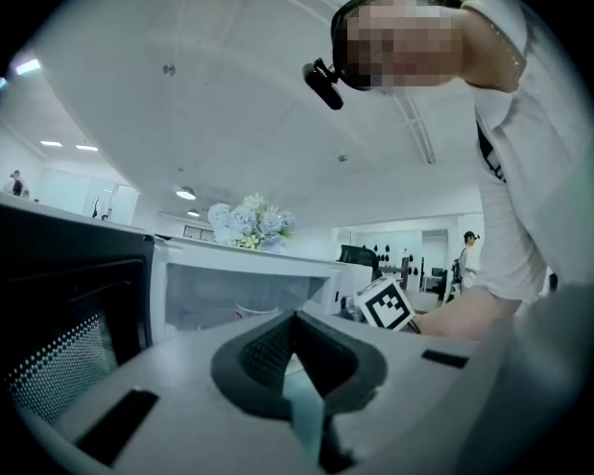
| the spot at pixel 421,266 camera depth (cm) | 379 |
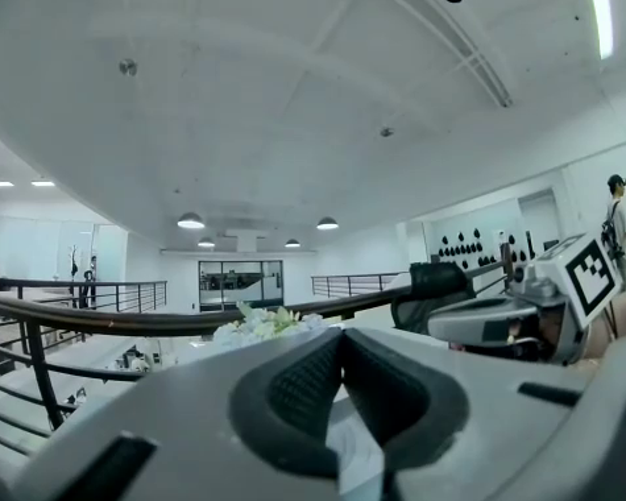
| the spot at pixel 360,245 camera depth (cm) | 563 |
